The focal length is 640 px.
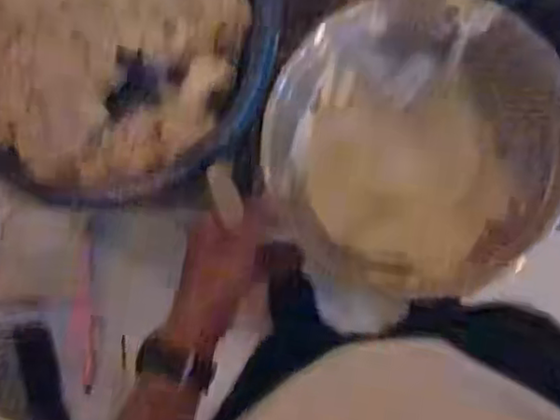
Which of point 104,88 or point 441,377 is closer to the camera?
point 441,377

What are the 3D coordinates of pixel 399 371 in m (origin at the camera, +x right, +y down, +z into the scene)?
(0.083, 0.113, 0.449)

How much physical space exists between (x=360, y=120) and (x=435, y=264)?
0.515 feet

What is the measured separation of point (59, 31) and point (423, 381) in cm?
42.1

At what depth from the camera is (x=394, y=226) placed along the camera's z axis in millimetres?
622

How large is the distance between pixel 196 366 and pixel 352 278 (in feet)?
0.603

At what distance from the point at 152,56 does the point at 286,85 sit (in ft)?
0.405

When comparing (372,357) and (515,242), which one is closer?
(372,357)

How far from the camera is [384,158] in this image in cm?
63.2

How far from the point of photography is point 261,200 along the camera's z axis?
560 mm

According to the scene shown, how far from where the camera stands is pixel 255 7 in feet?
1.848

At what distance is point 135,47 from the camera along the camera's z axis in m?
0.575

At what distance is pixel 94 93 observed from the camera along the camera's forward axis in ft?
1.887

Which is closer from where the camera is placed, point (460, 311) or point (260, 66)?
point (460, 311)

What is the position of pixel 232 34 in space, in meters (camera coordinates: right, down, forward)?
(-0.041, -0.154, 0.569)

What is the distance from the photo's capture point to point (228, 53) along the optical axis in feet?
1.870

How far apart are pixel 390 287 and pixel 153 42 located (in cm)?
31.3

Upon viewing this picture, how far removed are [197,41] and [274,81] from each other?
8.0 cm

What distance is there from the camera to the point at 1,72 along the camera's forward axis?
572 mm

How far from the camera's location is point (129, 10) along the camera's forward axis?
56.9 cm

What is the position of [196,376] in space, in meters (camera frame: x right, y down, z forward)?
(-0.067, 0.133, 0.506)
